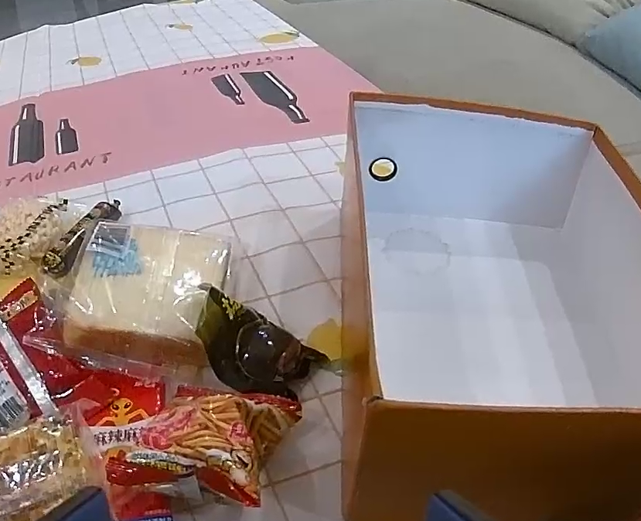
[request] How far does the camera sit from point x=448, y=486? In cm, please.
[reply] Approximately 25.3 cm.
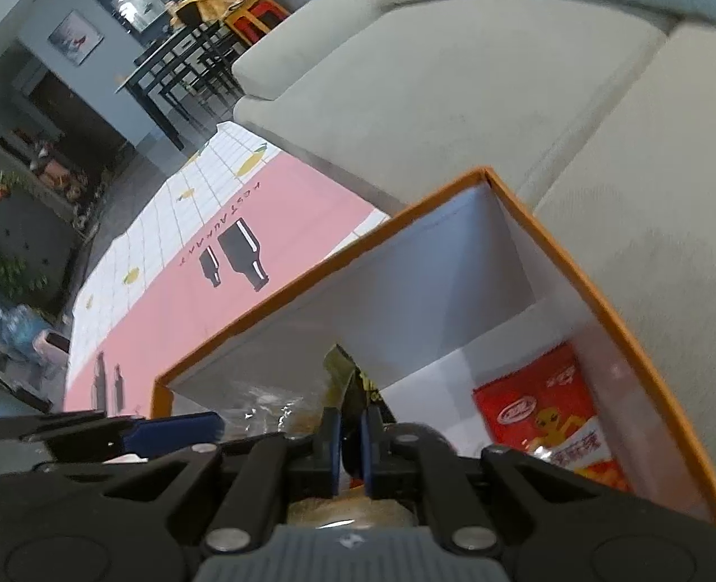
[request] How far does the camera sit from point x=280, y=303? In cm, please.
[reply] Approximately 19.5 cm.
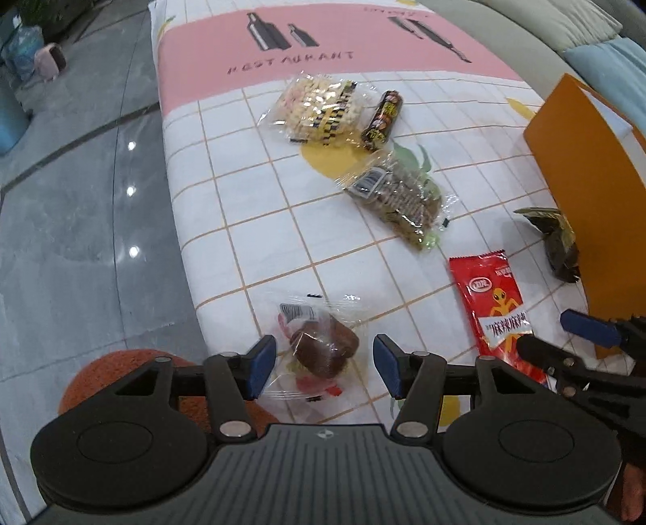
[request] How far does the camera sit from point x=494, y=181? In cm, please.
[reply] Approximately 25.6 cm.
